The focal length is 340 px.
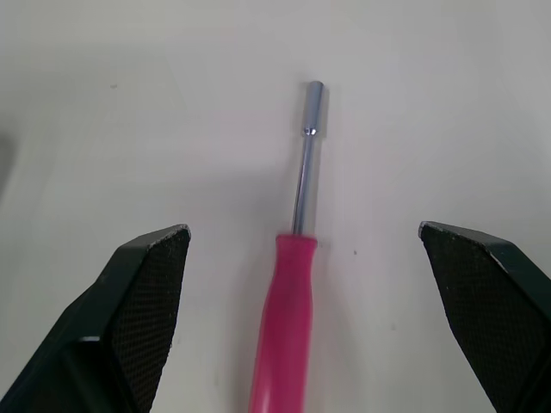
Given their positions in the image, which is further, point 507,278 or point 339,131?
point 339,131

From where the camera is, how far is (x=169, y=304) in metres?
0.082

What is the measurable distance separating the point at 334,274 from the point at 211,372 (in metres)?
0.062

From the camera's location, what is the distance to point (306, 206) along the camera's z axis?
15.4cm

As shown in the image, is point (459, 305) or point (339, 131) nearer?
point (459, 305)

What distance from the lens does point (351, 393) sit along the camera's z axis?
0.412 feet

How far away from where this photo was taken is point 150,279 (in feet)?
0.233

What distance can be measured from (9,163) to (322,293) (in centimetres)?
15.6

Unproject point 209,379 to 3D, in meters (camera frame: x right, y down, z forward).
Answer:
(-0.026, 0.066, 0.127)

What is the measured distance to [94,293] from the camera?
0.200ft

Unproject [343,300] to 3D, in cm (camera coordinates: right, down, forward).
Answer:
(2.7, 3.9, 13.9)

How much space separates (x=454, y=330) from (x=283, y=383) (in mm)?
64

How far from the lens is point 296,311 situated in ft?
0.425

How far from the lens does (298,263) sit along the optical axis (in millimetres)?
138

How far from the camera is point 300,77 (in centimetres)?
18.2

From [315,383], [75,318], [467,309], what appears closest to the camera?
[75,318]

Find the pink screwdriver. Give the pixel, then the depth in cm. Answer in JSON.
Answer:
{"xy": [288, 319], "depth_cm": 12.8}

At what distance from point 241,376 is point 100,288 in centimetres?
8.6
